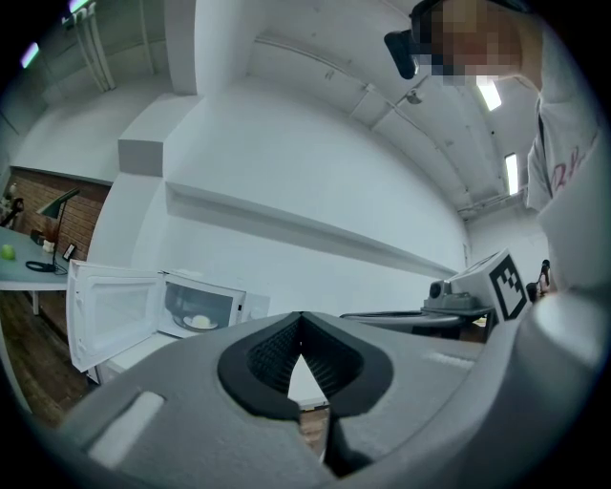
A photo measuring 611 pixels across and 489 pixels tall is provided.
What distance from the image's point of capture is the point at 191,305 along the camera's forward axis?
0.52 metres

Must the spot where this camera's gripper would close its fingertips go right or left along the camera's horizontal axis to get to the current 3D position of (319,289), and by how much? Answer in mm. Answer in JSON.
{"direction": "right", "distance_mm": 110}

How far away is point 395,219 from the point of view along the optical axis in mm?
1284

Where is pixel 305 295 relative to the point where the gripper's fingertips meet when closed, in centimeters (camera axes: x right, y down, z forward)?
(1.2, 31.9, 85.6)

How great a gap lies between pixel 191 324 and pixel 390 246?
1504 mm

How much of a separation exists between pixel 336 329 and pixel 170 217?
1123mm

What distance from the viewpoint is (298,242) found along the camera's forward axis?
102.9 cm

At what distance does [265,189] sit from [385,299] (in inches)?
55.35

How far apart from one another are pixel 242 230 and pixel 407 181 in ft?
6.69

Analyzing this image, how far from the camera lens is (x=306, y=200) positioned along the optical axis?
0.94 metres

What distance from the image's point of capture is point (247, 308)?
0.49 metres

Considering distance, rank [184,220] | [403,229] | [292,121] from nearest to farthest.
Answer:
[184,220] → [292,121] → [403,229]

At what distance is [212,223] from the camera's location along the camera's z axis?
0.84m

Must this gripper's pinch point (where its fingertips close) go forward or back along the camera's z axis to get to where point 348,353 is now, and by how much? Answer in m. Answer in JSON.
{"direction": "back", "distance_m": 0.053}

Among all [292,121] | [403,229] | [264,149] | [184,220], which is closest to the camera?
[184,220]

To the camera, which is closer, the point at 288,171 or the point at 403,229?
the point at 288,171

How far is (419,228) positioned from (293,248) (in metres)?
1.56

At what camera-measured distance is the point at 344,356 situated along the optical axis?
0.06 meters

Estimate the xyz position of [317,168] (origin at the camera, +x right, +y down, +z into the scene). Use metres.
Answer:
(0.111, -0.568, 1.033)

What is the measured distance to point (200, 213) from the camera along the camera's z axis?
81.9 cm

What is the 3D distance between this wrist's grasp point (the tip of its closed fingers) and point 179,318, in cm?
73.0

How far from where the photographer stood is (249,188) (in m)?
0.81

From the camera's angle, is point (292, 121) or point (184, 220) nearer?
point (184, 220)

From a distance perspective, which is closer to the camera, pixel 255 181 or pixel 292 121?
pixel 255 181

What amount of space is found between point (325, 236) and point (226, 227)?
2.346ft

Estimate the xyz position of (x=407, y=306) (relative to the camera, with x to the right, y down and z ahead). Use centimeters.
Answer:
(118.2, 72.6, 134.6)

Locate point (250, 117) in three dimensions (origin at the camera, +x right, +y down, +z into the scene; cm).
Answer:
(-42.6, -101.2, 91.5)
